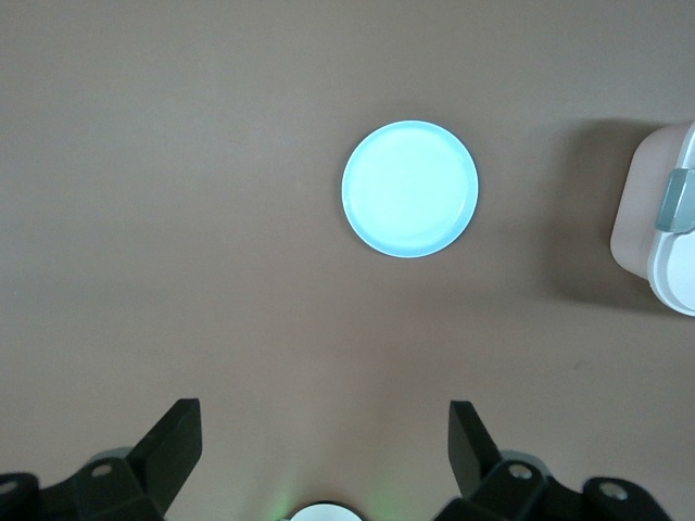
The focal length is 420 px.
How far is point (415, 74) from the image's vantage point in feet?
1.84

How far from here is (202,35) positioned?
0.57 m

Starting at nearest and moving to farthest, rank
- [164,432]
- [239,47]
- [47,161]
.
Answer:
1. [164,432]
2. [239,47]
3. [47,161]

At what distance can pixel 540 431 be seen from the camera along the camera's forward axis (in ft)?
2.17

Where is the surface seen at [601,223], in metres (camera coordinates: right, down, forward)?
(0.353, -0.059, 0.589)

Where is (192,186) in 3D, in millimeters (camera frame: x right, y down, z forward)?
(-231, -115, 612)

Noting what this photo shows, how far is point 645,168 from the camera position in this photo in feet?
1.69

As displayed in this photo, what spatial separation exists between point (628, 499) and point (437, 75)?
562 millimetres

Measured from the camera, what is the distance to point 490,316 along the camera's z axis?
2.057ft

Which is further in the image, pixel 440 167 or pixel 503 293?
pixel 503 293

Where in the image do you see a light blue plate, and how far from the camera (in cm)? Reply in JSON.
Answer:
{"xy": [409, 189], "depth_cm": 58.8}

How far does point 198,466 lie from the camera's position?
71.3 cm

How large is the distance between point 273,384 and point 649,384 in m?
0.58

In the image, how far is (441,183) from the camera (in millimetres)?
583

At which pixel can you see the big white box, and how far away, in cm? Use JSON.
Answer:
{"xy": [651, 245], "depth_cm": 47.0}

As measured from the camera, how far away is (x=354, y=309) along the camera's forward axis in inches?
25.09

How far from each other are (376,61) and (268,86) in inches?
5.91

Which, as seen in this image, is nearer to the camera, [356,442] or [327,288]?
[327,288]

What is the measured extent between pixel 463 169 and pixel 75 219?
577mm
